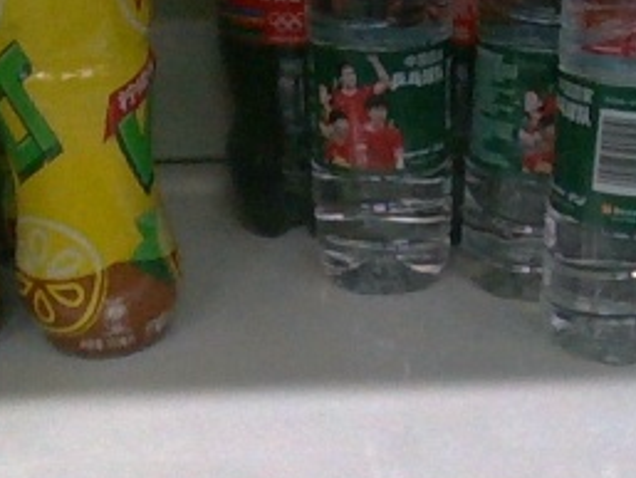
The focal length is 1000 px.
The 3D distance between point (590, 147) and point (513, 97) comes to 2.4 inches.
In camera coordinates, point (590, 147) has a depth of 14.7 inches.
The camera depth at point (261, 85) is 19.4 inches.
Of point (147, 469) and point (280, 144), the one with the larger depth is point (280, 144).
